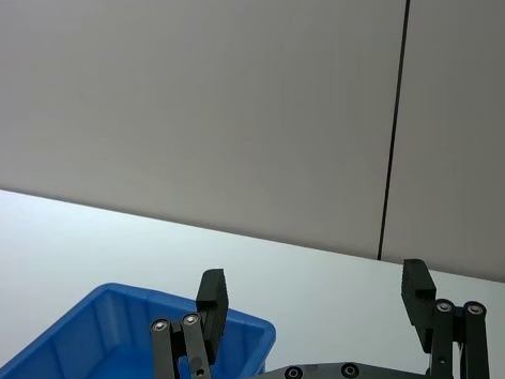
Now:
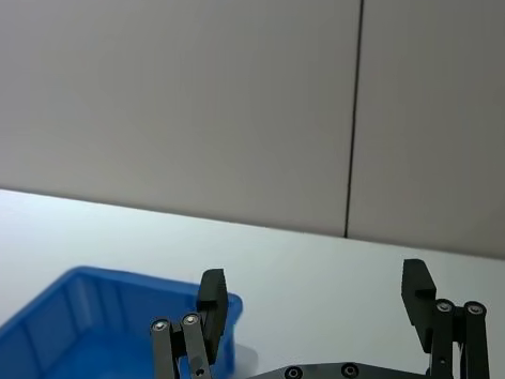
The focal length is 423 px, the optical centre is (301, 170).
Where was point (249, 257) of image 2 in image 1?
[280, 277]
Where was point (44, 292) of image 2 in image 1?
[73, 309]
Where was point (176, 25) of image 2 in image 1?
[212, 37]
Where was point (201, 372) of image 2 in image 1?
on the gripper
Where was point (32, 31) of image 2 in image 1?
[71, 42]
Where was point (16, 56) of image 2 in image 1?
[55, 66]
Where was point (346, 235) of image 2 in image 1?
[379, 256]
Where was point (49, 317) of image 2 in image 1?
[77, 335]
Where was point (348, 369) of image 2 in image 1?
on the gripper
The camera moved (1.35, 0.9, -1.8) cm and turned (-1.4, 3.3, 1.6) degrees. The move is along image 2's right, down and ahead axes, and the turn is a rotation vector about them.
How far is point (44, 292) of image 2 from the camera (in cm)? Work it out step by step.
In image 1: (73, 309)
Lens distortion: small
Without the rotation = (73, 309) rotated by (1.4, -3.3, -1.6) degrees = (47, 309)
Disparity in y = 309 - 292 = 17 px
Pixels from centre = 309 - 170 = 139 px
Depth = (focal length * move down - pixels from centre * move ahead) / disparity = (423 * 0.9 - 139 * (-1.8)) / 17 = (380.7 - (-250.2)) / 17 = 630.9 / 17 = 37.1 cm
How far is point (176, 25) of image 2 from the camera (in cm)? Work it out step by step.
In image 1: (212, 37)
Lens distortion: small
Without the rotation = (212, 37) rotated by (1.4, -3.3, -1.6) degrees = (181, 27)
Disparity in x = 181 - 176 = 5 px, too small to triangulate
Depth by eye ~ 52.8 cm
